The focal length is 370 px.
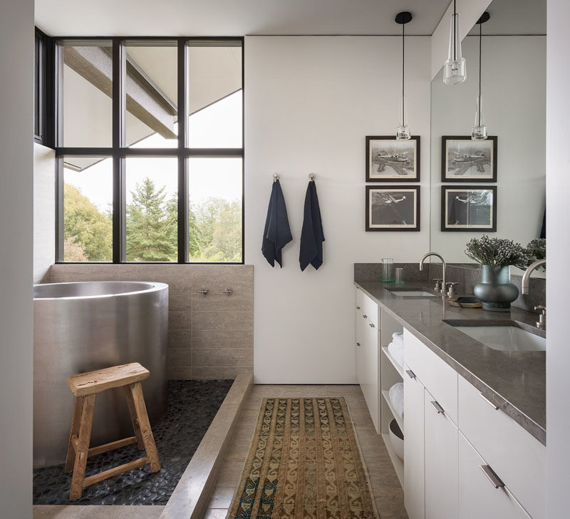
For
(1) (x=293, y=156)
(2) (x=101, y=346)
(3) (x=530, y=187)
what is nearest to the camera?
(3) (x=530, y=187)

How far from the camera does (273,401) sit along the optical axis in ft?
8.98

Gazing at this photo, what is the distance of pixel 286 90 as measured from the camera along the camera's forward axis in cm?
305

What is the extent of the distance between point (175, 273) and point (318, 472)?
1.89 metres

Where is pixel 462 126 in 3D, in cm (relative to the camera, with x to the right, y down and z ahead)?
(118, -88, 245)

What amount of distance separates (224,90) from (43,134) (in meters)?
1.57

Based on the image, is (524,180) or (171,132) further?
(171,132)

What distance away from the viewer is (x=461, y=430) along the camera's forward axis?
37.8 inches

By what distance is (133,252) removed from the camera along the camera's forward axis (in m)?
3.20

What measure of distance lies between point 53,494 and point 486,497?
71.4 inches

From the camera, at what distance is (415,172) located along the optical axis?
3049 millimetres

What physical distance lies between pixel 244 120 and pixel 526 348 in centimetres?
256

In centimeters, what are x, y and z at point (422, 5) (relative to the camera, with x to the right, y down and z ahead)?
(100, -184, 266)

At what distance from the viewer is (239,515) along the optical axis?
1.56 meters

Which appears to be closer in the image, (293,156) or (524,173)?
(524,173)

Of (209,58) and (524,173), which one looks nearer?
(524,173)

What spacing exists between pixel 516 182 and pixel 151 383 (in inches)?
91.4

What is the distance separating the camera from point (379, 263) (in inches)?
121

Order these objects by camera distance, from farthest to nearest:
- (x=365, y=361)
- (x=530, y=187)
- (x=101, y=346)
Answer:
(x=365, y=361), (x=101, y=346), (x=530, y=187)

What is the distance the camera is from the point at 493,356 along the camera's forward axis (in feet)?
3.35

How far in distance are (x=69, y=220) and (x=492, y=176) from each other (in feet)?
10.8

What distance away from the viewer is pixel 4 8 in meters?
0.65

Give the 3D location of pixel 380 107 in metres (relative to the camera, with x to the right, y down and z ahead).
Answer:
(0.79, -1.26, 3.05)
